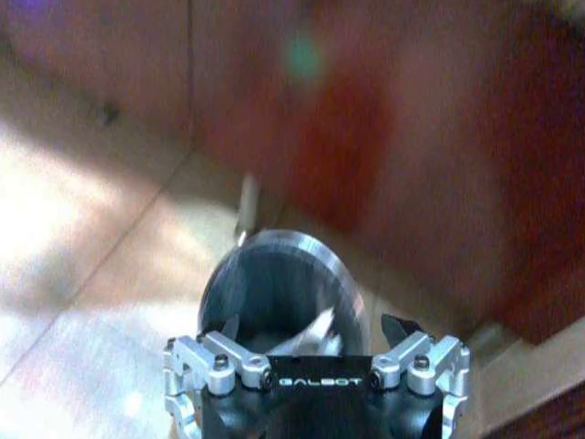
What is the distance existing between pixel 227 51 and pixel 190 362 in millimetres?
444

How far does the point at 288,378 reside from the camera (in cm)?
12.2

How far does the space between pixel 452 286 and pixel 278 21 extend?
468 mm

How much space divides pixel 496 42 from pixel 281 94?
30.1 centimetres

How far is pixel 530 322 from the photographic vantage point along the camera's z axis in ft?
1.79

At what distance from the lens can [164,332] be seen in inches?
23.14

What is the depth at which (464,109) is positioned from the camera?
1.370 ft

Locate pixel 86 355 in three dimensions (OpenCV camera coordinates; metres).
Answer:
(-0.369, 0.183, 0.531)

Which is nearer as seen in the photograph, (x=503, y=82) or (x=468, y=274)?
(x=503, y=82)

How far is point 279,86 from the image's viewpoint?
49.0cm

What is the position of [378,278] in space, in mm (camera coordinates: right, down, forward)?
(230, 118, 797)

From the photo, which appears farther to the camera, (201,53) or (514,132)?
(201,53)

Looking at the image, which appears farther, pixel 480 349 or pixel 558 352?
pixel 480 349

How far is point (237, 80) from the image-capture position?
1.671ft

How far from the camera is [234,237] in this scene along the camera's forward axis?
74.8 cm

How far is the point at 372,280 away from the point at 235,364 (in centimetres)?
70.8

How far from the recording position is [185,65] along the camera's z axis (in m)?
0.53

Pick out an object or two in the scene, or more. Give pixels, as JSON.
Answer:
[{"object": "trash bin", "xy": [274, 283]}]
